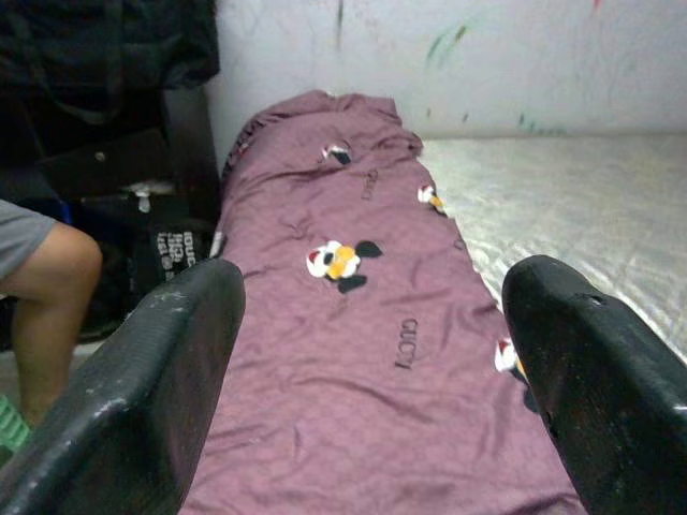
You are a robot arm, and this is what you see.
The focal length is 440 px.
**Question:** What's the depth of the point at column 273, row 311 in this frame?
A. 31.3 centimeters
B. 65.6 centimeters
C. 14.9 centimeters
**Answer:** B

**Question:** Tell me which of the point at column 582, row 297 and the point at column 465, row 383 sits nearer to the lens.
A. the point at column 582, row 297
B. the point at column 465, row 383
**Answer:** A

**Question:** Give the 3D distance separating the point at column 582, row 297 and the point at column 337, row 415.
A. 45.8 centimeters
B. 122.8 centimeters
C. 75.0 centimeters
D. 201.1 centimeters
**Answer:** A

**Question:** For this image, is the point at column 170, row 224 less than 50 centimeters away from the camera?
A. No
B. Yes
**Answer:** A

